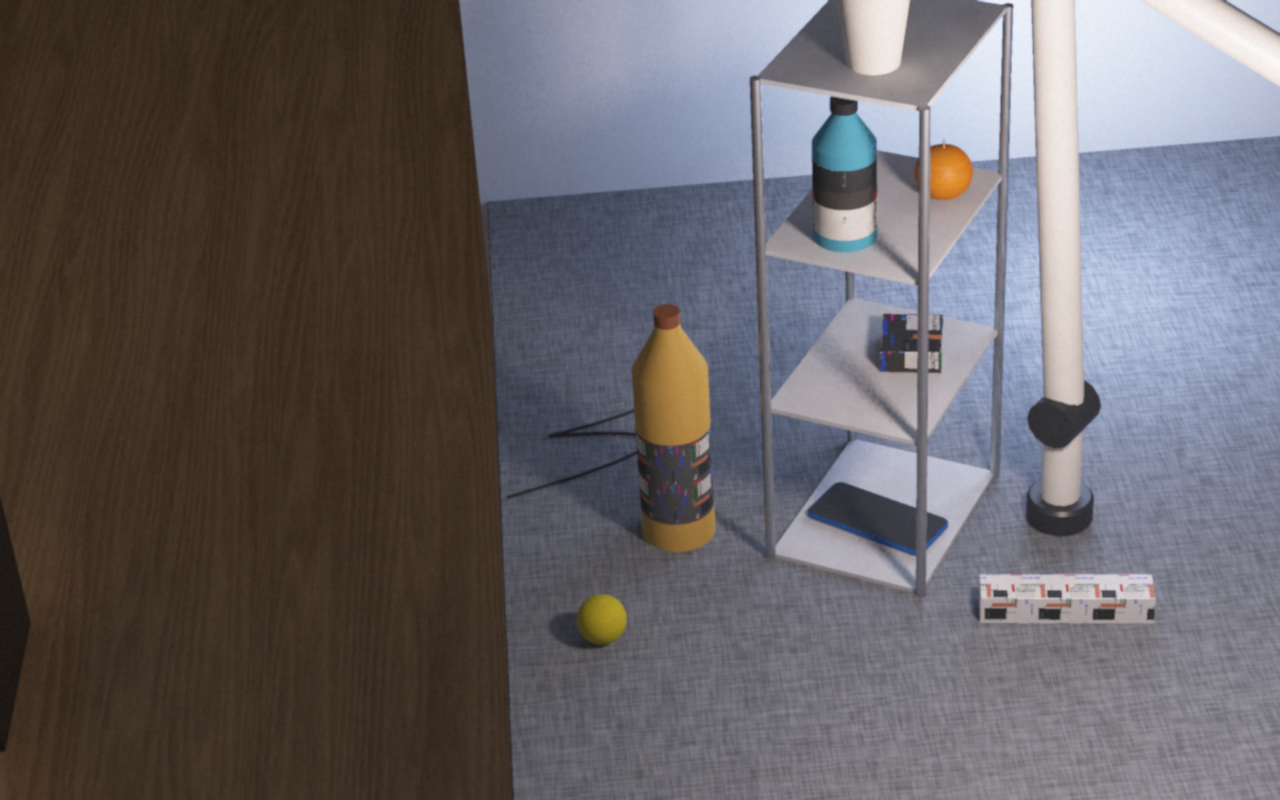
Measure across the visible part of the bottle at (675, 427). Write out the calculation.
Physical size ≈ 8.6 cm
Endpoints: (636, 430), (710, 425)
Size in the image = sqrt((710 - 636)^2 + (430 - 425)^2) = 74 px
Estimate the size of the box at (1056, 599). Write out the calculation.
Physical size ≈ 19.5 cm
Endpoints: (979, 599), (1154, 599)
Size in the image = 1154 - 979 = 175 px
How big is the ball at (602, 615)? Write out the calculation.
Physical size ≈ 5.6 cm
Endpoints: (602, 594), (602, 644)
Size in the image = 644 - 594 = 50 px
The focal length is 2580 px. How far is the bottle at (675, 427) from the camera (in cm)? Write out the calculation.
Distance from the camera = focal length * physical size / size in the image = 2580 * 8.6 / 74 = 299.8 cm
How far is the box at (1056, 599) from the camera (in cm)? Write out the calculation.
Distance from the camera = focal length * physical size / size in the image = 2580 * 19.5 / 175 = 287.5 cm
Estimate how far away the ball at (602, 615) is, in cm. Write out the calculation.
Distance from the camera = focal length * physical size / size in the image = 2580 * 5.6 / 50 = 289.0 cm
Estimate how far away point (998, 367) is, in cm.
306.1
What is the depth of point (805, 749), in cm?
276.7
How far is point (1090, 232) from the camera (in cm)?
361.7
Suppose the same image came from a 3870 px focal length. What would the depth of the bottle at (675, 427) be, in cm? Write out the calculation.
Distance from the camera = focal length * physical size / size in the image = 3870 * 8.6 / 74 = 449.8 cm
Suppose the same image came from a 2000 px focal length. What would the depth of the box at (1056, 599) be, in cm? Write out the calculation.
Distance from the camera = focal length * physical size / size in the image = 2000 * 19.5 / 175 = 222.9 cm
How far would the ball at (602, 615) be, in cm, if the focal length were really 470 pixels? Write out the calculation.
Distance from the camera = focal length * physical size / size in the image = 470 * 5.6 / 50 = 52.6 cm
